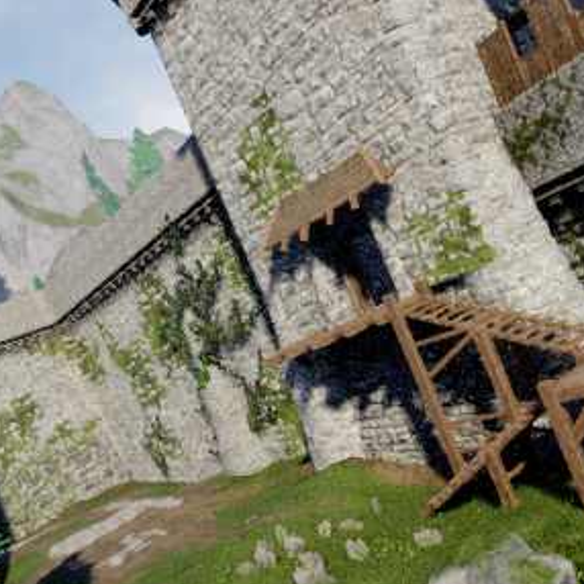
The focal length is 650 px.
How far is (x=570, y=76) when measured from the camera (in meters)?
20.0

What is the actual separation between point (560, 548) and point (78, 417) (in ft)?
125

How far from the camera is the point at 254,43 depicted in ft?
80.8

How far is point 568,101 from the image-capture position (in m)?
20.3

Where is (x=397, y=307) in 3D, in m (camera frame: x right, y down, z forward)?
(3.05, 0.65, 20.87)

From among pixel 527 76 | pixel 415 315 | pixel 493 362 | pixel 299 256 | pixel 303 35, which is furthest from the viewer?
pixel 299 256

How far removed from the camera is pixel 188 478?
41060mm

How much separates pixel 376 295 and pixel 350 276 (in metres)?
4.10

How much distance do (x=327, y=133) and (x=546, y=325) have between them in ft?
30.5

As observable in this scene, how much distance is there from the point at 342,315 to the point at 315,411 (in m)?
4.18

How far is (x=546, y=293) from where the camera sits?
20164 millimetres

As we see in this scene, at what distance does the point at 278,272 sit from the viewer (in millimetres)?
26555

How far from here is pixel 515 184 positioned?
68.4 feet

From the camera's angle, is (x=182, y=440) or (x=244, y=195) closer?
(x=244, y=195)

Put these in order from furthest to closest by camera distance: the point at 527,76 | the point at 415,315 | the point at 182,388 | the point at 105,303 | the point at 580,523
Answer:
the point at 105,303 → the point at 182,388 → the point at 527,76 → the point at 415,315 → the point at 580,523

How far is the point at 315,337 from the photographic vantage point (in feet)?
82.3

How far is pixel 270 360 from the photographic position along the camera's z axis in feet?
82.3

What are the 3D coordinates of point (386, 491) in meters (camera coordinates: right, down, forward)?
(3.28, 7.05, 22.79)

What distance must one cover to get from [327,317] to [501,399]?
7.72 meters

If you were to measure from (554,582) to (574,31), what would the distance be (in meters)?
14.5

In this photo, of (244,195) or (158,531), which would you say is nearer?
(244,195)

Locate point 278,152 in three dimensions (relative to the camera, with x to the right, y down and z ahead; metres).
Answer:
(-0.67, -4.75, 25.06)

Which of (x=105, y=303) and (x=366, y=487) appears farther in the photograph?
(x=105, y=303)
